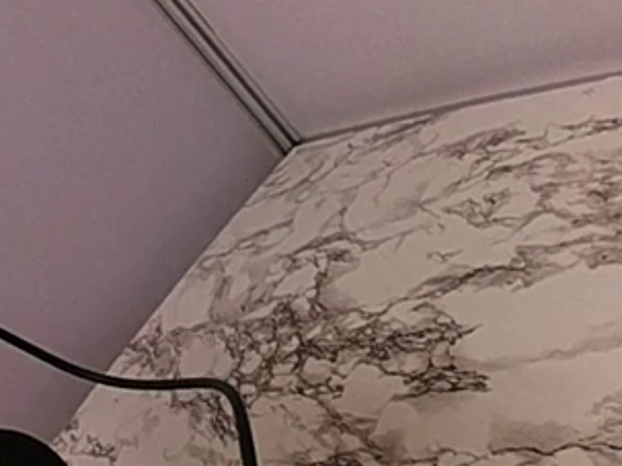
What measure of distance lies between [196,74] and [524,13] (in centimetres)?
51.3

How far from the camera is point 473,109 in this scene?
69.5 centimetres

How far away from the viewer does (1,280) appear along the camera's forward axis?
0.81m

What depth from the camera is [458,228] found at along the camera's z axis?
546mm

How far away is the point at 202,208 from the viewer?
0.97 meters

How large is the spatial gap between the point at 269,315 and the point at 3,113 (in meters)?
0.46

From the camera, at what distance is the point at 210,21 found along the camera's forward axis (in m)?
0.95

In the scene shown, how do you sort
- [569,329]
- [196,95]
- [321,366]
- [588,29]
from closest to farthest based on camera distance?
[569,329] < [321,366] < [588,29] < [196,95]

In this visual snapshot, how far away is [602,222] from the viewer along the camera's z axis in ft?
1.43

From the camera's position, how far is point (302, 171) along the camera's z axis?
881mm

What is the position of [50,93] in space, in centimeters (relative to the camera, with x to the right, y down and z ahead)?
(-33.6, -18.4, 86.4)

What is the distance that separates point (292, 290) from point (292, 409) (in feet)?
0.54

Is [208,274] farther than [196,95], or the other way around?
[196,95]

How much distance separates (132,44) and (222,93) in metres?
0.15

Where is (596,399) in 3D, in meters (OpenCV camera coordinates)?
(0.145, 0.083, 0.333)

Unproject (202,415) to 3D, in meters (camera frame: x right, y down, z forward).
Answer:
(-0.095, 0.155, 0.588)

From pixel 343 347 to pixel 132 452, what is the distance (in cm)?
24.4

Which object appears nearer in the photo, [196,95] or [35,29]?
[35,29]

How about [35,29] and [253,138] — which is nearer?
[35,29]

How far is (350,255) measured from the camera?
0.63 meters

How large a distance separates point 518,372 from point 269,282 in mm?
353

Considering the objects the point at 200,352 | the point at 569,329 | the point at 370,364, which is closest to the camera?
the point at 569,329

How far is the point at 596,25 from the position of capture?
1.894ft
